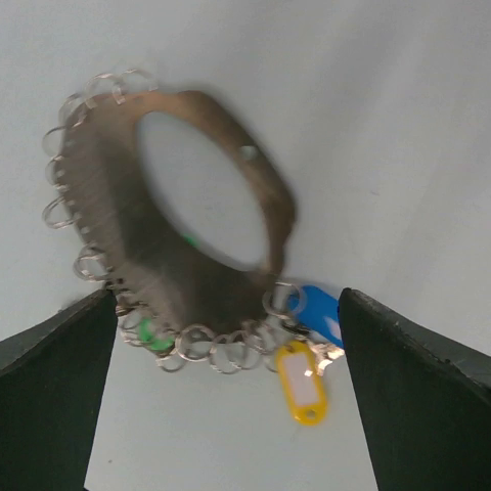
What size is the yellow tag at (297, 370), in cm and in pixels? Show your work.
Physical size: about 4.9 cm
Endpoints: (289, 342), (314, 424)
Size in the image = sqrt((314 - 289)^2 + (424 - 342)^2) = 86 px
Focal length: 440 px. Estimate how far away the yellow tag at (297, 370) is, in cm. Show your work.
Depth = focal length * physical size / size in the image = 440 * 4.9 / 86 = 25.1 cm
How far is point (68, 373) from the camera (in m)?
0.103
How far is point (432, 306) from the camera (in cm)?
25.1
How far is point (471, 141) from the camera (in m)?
0.251
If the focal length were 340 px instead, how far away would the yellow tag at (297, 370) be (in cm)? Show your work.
Depth = focal length * physical size / size in the image = 340 * 4.9 / 86 = 19.4 cm
